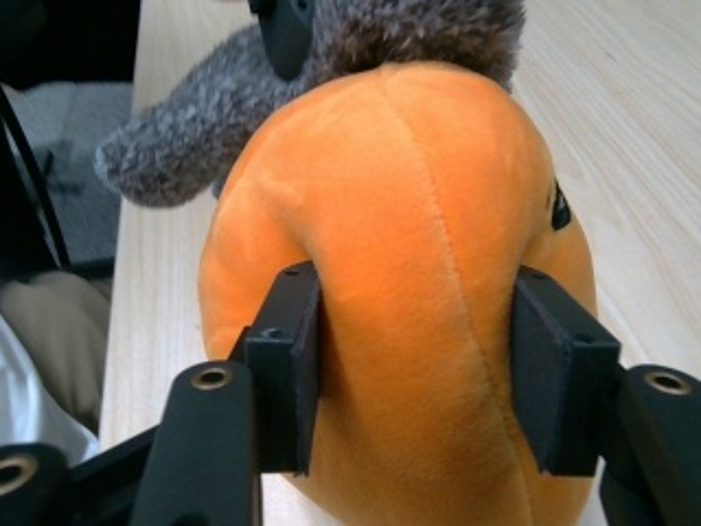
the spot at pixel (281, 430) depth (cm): 7.3
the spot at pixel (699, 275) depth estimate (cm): 22.3
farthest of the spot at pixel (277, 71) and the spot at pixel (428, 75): spot at pixel (277, 71)
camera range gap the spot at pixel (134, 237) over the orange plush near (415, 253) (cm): 17.4
